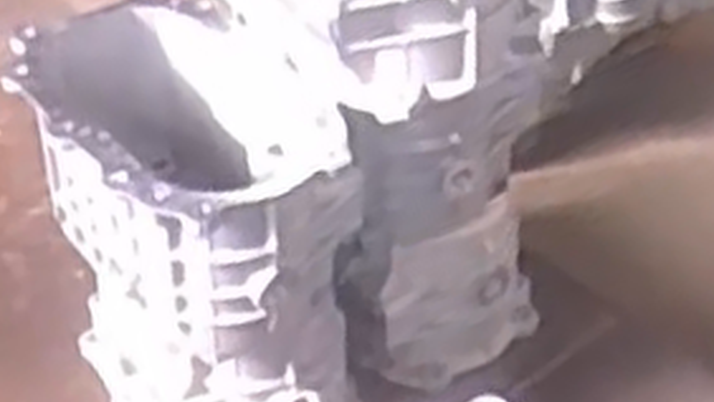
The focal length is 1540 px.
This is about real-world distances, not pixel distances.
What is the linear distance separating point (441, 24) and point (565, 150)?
143.1 cm

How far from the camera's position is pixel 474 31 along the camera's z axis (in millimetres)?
1152

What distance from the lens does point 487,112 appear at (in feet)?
4.071

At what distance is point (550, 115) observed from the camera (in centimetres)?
256.2

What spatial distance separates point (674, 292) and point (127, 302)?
1.326 m

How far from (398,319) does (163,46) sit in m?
0.318

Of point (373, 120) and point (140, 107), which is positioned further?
point (140, 107)

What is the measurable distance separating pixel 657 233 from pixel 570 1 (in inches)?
15.53

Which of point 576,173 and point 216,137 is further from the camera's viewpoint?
point 576,173

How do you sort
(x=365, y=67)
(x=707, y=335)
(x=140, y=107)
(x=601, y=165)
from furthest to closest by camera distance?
(x=601, y=165)
(x=707, y=335)
(x=140, y=107)
(x=365, y=67)

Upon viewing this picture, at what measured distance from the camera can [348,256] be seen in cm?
138.3

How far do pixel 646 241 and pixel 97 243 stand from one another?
4.515 ft

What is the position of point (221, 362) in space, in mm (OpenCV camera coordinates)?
(-106, 127, 1201)

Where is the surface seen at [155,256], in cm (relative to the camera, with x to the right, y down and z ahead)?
(-14.9, 4.1, 113.6)

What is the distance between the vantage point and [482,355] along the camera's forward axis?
1408mm

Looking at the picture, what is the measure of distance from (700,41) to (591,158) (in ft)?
1.149

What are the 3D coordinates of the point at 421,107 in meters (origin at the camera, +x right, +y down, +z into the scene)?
(0.048, -0.071, 1.183)

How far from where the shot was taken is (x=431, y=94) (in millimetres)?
1173

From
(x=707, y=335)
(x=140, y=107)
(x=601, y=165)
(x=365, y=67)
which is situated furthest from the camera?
(x=601, y=165)

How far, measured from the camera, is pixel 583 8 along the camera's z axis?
2.326 meters

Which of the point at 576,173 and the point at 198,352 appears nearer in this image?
the point at 198,352

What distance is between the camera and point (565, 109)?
2580 millimetres

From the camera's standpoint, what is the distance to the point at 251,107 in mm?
1345
